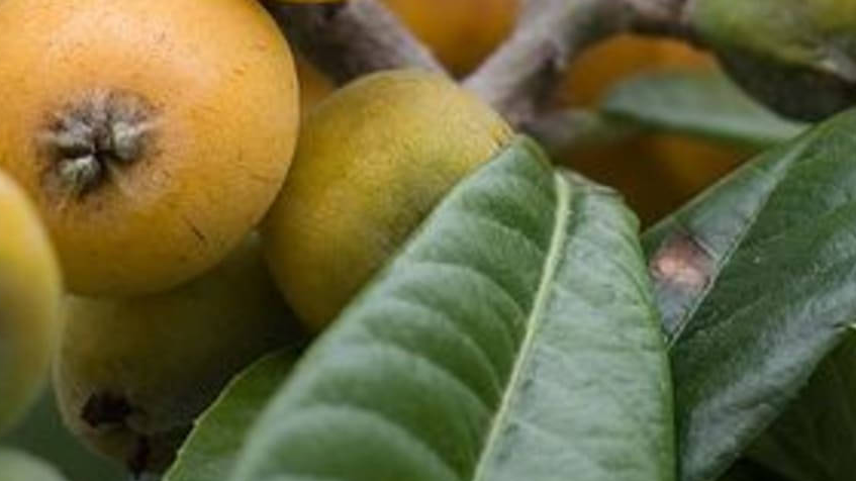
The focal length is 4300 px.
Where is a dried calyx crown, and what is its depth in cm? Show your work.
Location: (95, 139)
Edges: (46, 176), (148, 103)
Apparent size = √((148 - 46)² + (176 - 103)²) = 125 px
Actual size ≈ 1.3 cm
Depth = focal length × actual size / apparent size = 4300 × 1.3 / 125 = 44.7 cm
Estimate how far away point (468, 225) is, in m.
0.46
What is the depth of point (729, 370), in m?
0.47
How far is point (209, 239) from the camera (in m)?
0.46
